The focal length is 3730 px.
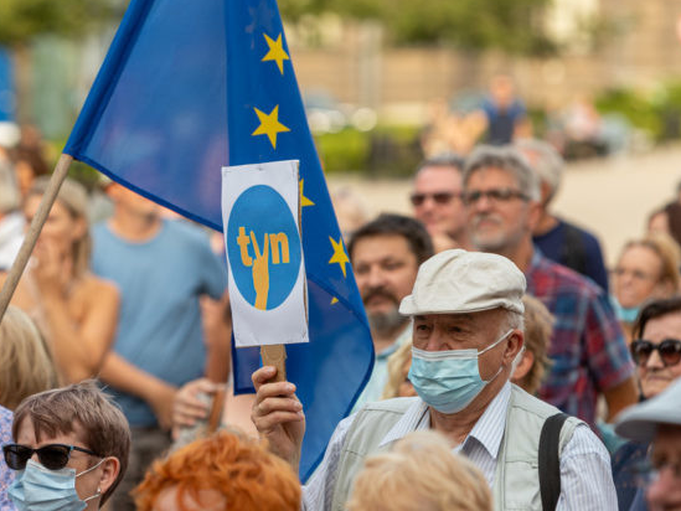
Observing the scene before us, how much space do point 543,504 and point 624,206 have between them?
47239 mm

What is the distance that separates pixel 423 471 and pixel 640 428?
0.98 metres

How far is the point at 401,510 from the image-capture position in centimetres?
713

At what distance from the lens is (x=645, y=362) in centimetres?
1238

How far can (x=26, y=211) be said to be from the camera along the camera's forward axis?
61.7 ft

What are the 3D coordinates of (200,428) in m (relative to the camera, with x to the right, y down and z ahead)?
(-0.51, 0.63, 13.54)

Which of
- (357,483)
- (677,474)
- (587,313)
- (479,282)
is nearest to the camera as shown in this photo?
(677,474)

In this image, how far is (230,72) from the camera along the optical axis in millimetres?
11335

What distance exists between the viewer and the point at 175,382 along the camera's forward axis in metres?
16.5

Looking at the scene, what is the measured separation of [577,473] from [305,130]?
266cm

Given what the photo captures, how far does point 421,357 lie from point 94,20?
7104 cm

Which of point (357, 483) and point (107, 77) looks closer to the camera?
point (357, 483)

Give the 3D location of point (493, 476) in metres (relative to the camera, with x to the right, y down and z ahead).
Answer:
(0.37, 0.53, 9.02)

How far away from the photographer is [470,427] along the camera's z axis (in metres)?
9.26

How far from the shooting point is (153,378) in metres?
16.1

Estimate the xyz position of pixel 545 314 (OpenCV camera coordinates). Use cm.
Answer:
(63, 18, 1153)

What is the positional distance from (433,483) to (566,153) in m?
66.7

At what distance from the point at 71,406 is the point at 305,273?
48.6 inches

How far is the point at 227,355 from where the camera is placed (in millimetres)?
15653

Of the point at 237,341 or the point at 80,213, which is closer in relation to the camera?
the point at 237,341

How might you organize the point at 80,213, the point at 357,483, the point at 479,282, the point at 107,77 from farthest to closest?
the point at 80,213
the point at 107,77
the point at 479,282
the point at 357,483

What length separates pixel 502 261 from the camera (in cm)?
939
